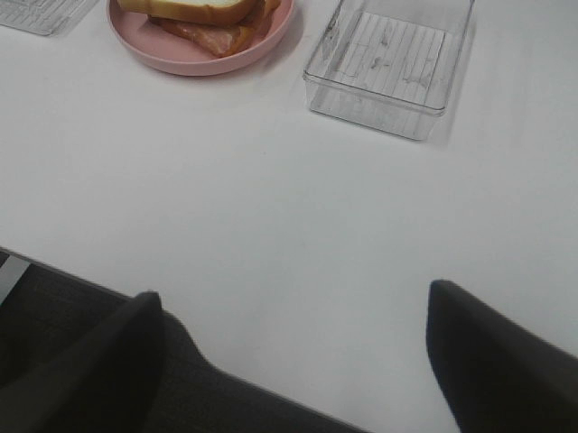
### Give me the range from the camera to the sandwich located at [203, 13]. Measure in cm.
46.2

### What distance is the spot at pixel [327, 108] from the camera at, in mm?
445

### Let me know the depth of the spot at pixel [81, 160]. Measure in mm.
421

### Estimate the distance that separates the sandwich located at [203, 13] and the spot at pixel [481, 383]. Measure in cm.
45.1

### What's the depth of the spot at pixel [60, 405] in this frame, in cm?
6.9

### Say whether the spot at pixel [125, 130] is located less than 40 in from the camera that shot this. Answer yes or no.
Yes.

